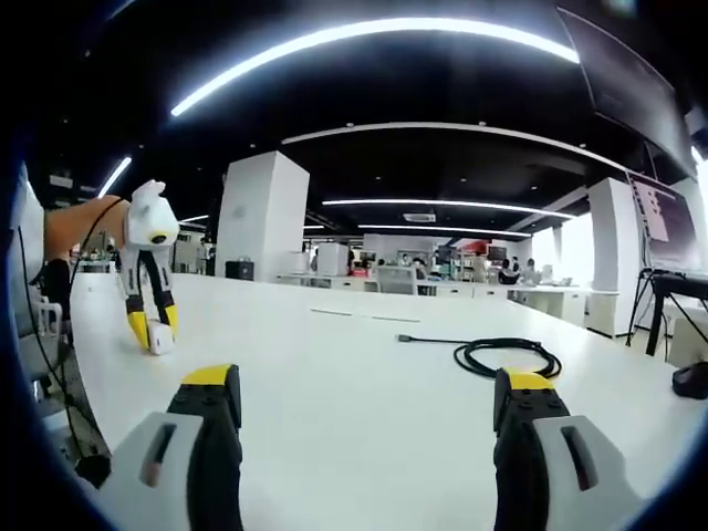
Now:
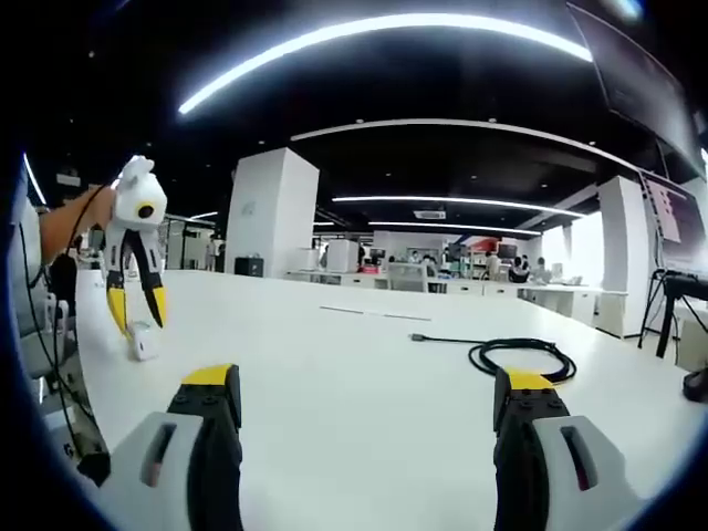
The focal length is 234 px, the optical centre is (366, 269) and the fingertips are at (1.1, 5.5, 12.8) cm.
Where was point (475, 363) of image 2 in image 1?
[460, 363]
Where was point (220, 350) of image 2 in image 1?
[218, 350]
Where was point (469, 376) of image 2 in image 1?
[456, 376]
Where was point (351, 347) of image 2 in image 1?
[340, 349]
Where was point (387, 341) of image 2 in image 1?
[377, 342]
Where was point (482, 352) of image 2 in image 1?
[467, 352]
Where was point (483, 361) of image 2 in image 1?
[469, 360]
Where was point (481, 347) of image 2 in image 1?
[466, 347]
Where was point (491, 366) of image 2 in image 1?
[477, 365]
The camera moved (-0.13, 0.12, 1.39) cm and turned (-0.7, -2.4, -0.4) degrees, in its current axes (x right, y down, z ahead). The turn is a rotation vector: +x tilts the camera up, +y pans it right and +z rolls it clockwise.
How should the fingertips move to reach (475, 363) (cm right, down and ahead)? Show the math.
Match in image 1: (460, 363)
Lens distortion: too large to triangulate
Estimated depth: about 26.2 cm
Right of the camera: about 14.1 cm
Down from the camera: about 12.3 cm
Offset = (right, down, depth) - fingertips = (14.1, 12.3, 26.2) - (1.1, 5.5, 12.8) = (13.0, 6.8, 13.4) cm
Between the fingers? no
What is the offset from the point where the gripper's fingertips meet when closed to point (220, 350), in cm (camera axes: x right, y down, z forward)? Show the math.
Match in image 1: (218, 350)
Lens distortion: too large to triangulate
Estimated depth: about 25.7 cm
Right of the camera: about -19.8 cm
Down from the camera: about 10.9 cm
Offset = (right, down, depth) - fingertips = (-19.8, 10.9, 25.7) - (1.1, 5.5, 12.8) = (-20.9, 5.4, 12.9) cm
Between the fingers? no
